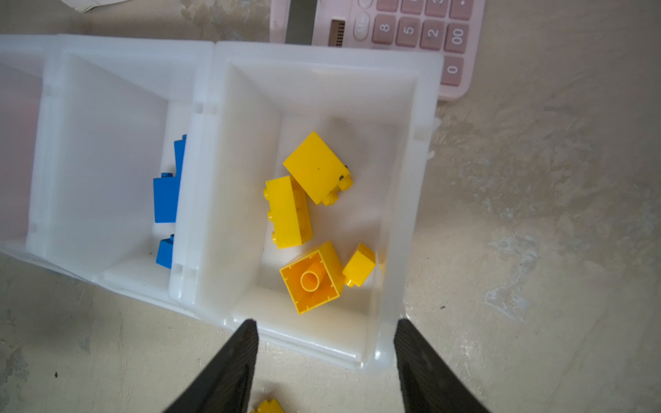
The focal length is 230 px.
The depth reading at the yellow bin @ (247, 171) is 16.1 cm.
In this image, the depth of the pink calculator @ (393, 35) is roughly 16.5 cm.
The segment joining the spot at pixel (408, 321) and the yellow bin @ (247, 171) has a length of 12.9 cm.
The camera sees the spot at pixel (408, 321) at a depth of 9.0 cm.
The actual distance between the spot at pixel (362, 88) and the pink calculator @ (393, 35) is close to 6.9 cm.
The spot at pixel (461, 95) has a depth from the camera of 16.6 cm.
